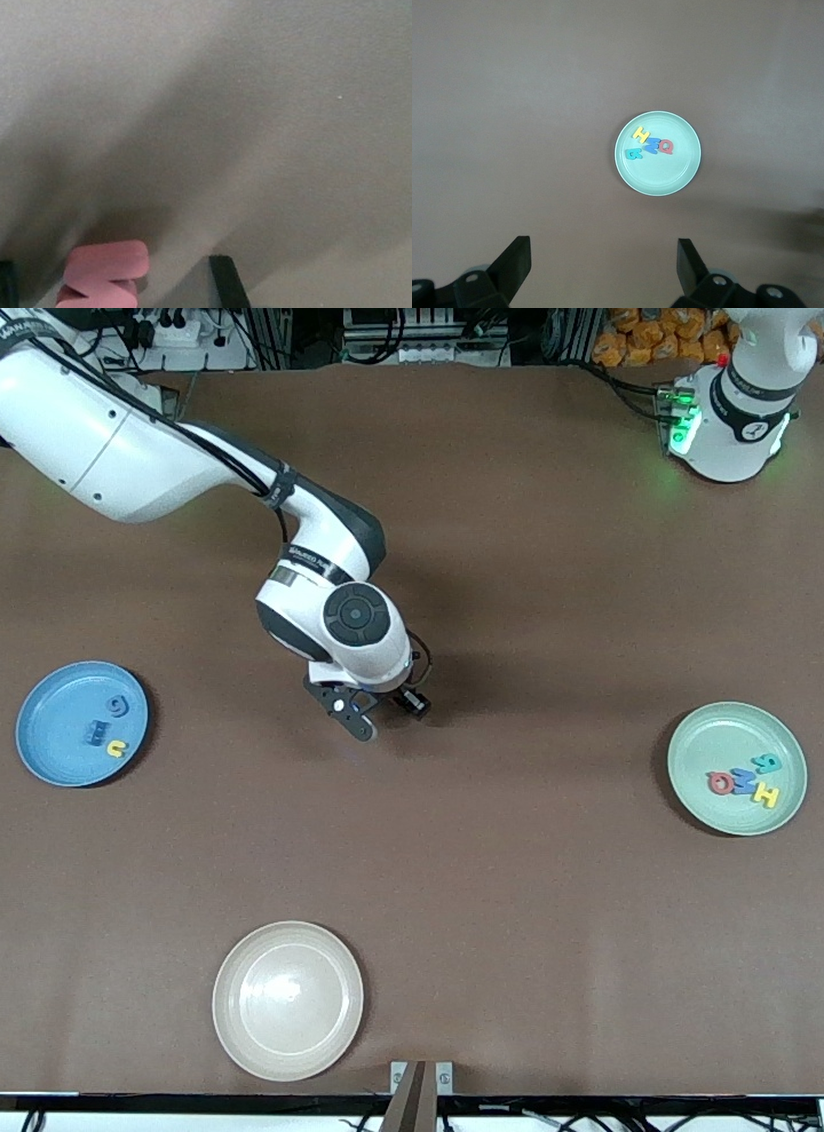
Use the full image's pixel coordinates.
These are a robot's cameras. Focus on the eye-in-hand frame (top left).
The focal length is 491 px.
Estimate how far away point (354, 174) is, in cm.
14.9
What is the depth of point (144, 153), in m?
0.143
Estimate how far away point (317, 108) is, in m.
0.143
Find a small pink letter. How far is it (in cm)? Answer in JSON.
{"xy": [104, 294], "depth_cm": 14.4}
